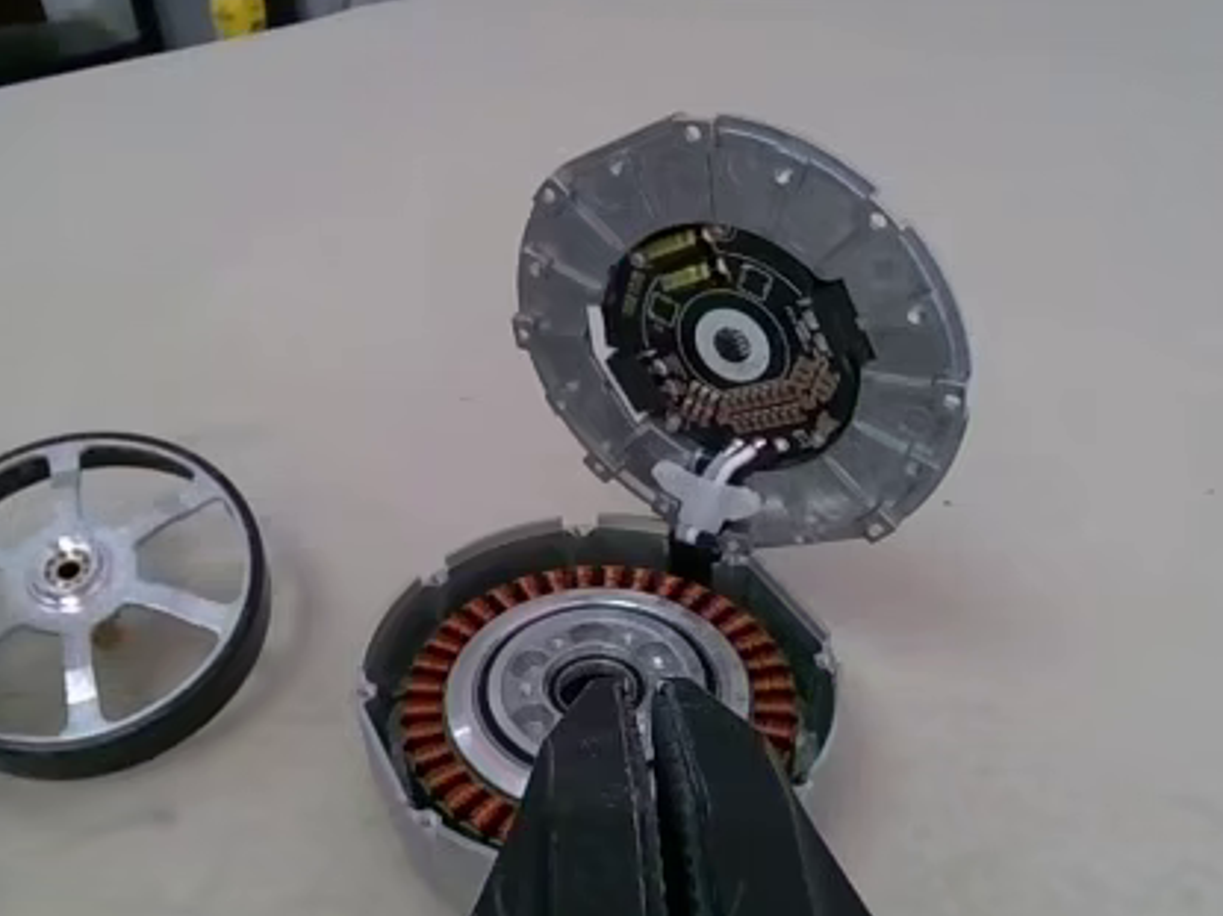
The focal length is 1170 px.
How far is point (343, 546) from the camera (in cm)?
30.3
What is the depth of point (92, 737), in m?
0.24
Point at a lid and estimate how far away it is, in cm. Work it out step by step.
Position in the image: (750, 349)
Edge pixels: (638, 133), (850, 538)
Apparent size = sqrt((850 - 638)**2 + (538 - 133)**2) = 457 px
Physical size ~ 8.8 cm
Depth = focal length * physical size / apparent size = 1170 * 8.8 / 457 = 22.5 cm
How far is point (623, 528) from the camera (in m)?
0.26
